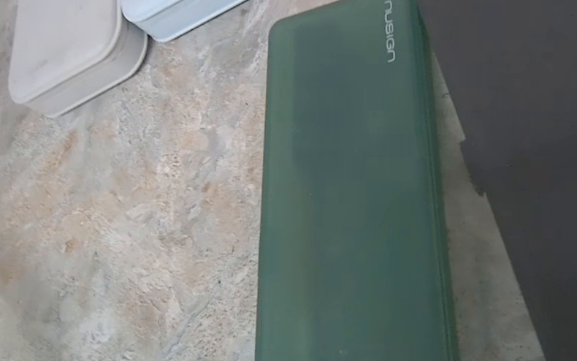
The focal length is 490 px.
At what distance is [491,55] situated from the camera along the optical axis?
0.164 m

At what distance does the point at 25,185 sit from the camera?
0.318 metres

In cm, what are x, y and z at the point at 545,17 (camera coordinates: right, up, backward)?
(9.0, 5.3, -15.6)

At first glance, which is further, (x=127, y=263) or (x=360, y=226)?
(x=127, y=263)

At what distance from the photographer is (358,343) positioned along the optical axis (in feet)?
0.550

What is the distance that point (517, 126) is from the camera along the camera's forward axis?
154 mm

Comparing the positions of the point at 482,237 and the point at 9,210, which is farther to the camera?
the point at 9,210

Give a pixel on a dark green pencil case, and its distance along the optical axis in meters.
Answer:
[349,211], 0.179 meters

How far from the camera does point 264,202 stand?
19.8cm

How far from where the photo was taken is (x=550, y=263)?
0.468ft

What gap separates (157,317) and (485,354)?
14.5 cm

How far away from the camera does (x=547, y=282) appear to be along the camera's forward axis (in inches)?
5.59

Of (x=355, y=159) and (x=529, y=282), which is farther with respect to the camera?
(x=355, y=159)

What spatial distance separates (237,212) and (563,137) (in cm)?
14.0

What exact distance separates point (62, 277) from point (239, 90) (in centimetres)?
13.0

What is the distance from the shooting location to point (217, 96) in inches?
9.96

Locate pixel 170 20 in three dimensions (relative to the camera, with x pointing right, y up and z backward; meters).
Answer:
(-0.064, 0.083, -0.270)

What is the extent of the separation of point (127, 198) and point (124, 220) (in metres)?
0.011
